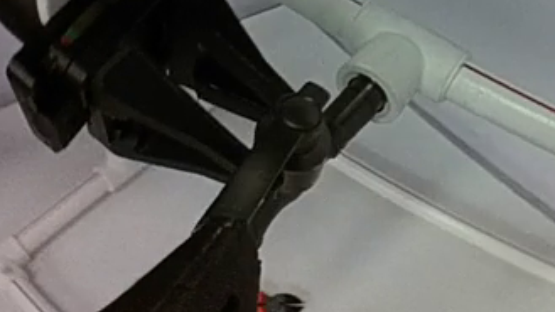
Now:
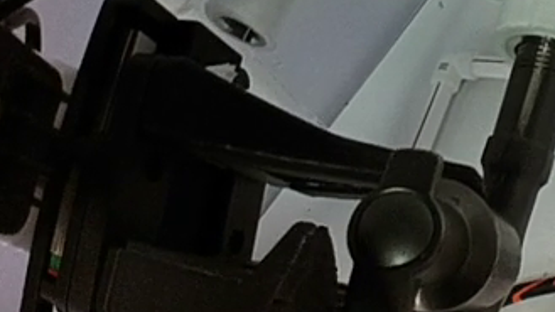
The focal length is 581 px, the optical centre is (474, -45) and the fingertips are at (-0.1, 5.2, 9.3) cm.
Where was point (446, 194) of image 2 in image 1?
[321, 116]
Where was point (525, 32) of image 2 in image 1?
[363, 73]
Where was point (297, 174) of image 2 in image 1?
[231, 72]
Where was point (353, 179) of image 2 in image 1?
[262, 93]
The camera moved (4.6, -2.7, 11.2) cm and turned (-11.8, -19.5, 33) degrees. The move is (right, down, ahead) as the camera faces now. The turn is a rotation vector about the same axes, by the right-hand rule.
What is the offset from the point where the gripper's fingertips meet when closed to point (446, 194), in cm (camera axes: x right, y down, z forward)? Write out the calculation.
Match in image 1: (321, 116)
Lens distortion: noticeable, but triangulation still works here
With the camera's turn undone = (321, 116) rotated by (11.8, 19.5, -33) degrees = (588, -4)
Shift in y = -4 - 194 = -198 px
Pixels from centre = -4 - (-45) = 41 px
Depth = (focal length × move down - pixels from centre × move ahead) / shift = (581 × (-2.7) - 41 × 11.2) / (-198) = (-1568.7 - 459.2) / (-198) = -2027.9 / (-198) = 10.2 cm
Right of the camera ≈ -0.5 cm
Down from the camera ≈ 4.5 cm
Offset = (right, down, depth) - fingertips = (-0.5, 4.5, 10.2) - (-0.1, 5.2, 9.3) = (-0.4, -0.7, 0.9) cm
Is that point where the fingertips would close? maybe
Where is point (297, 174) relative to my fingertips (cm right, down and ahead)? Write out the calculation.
Match in image 1: (231, 72)
Lens distortion: noticeable, but triangulation still works here
With the camera's turn undone = (231, 72) rotated by (11.8, 19.5, -33) degrees = (496, 2)
Shift in x = 496 - 297 = 199 px
Pixels from centre = 496 - 474 = 22 px
Depth = (focal length × move right - pixels from centre × move ahead) / shift = (581 × 4.6 - 22 × 11.2) / 199 = (2672.6 - 246.4) / 199 = 2426.2 / 199 = 12.2 cm
Right of the camera ≈ -4.0 cm
Down from the camera ≈ 5.0 cm
Offset = (right, down, depth) - fingertips = (-4.0, 5.0, 12.2) - (-0.1, 5.2, 9.3) = (-3.9, -0.2, 2.9) cm
Is that point where the fingertips would close? no
